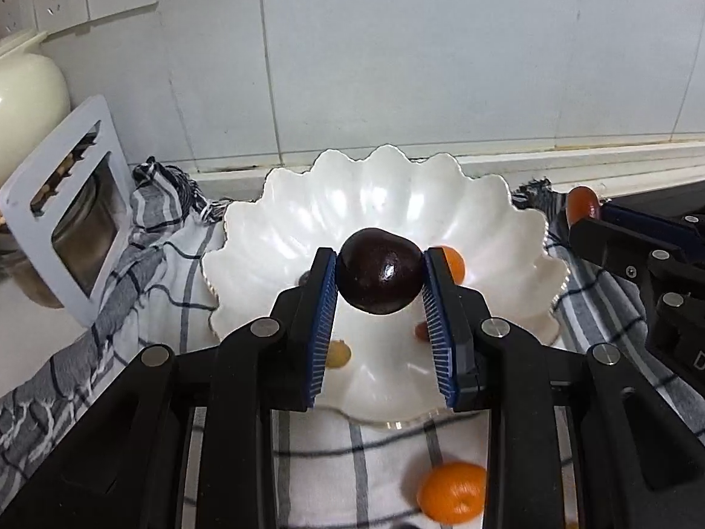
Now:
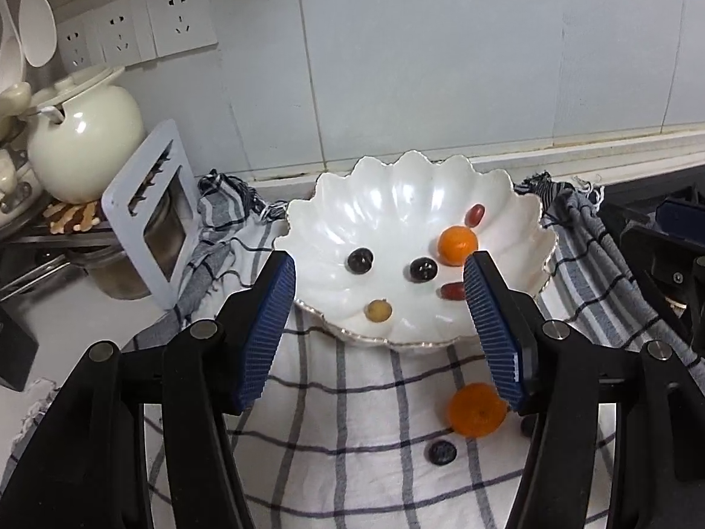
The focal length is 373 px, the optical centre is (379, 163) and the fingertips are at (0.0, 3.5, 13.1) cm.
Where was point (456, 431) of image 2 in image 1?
[428, 515]
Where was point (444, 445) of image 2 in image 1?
out of view
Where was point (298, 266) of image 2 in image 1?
[228, 287]
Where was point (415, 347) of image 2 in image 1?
[380, 407]
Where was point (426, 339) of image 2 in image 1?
[393, 394]
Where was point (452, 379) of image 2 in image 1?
[426, 452]
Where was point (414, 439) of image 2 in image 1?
[374, 520]
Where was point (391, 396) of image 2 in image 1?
[346, 465]
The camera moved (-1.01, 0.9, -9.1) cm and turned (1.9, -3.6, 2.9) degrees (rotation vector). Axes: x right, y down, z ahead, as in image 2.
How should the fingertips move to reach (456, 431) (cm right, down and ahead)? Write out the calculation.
Same point in image 1: (428, 515)
Lens distortion: too large to triangulate
Depth by eye: about 22.6 cm
Right of the camera: about 5.9 cm
Down from the camera: about 20.4 cm
Offset = (right, down, depth) - fingertips = (5.9, 20.4, 22.6) - (0.0, 3.5, 13.1) = (5.9, 16.9, 9.5) cm
Is that point where the fingertips would close? no
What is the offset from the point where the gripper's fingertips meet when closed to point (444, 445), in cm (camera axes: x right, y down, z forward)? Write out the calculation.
Same point in image 1: out of view, so can't triangulate
Depth by eye: about 21.9 cm
Right of the camera: about 4.9 cm
Down from the camera: about 21.3 cm
Offset = (right, down, depth) - fingertips = (4.9, 21.3, 21.9) - (0.0, 3.5, 13.1) = (4.9, 17.8, 8.8) cm
Is that point where the fingertips would close? no
